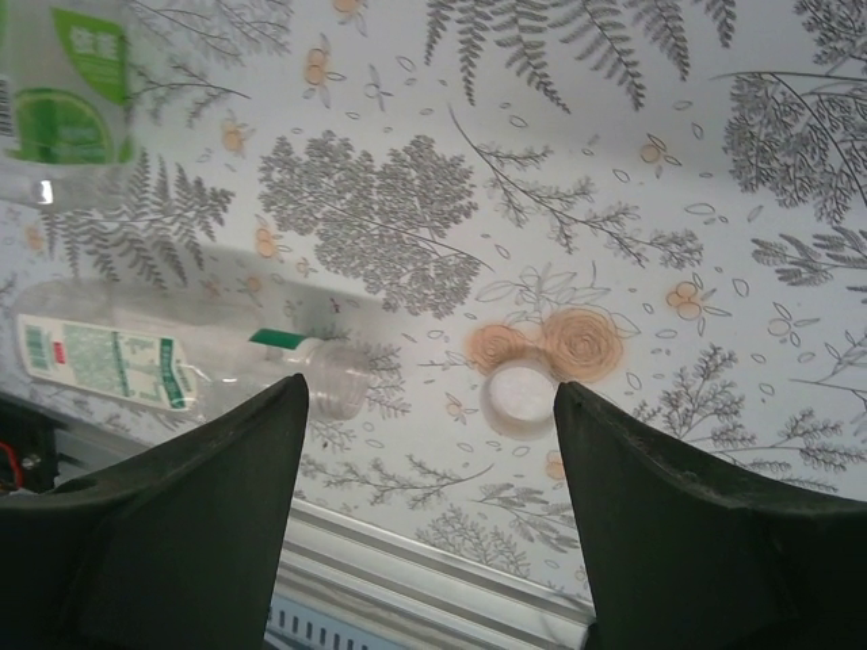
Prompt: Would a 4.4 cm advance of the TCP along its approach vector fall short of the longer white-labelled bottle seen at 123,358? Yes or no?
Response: Yes

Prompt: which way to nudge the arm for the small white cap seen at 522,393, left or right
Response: Easy: right.

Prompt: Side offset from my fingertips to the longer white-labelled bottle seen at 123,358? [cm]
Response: 16.0 cm left, approximately.

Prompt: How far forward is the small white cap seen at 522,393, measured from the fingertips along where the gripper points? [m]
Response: Roughly 0.069 m ahead of the tips.

